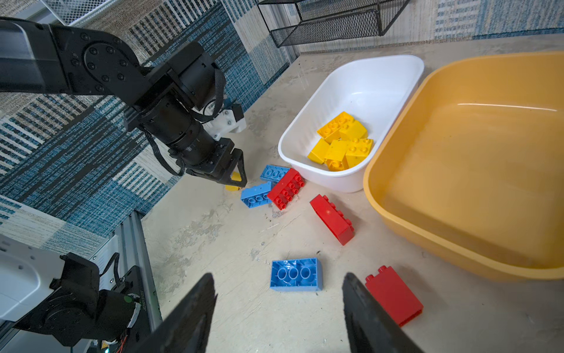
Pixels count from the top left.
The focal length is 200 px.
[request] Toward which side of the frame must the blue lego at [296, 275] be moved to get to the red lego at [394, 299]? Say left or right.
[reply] right
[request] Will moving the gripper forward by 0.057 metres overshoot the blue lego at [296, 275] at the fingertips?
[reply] nope
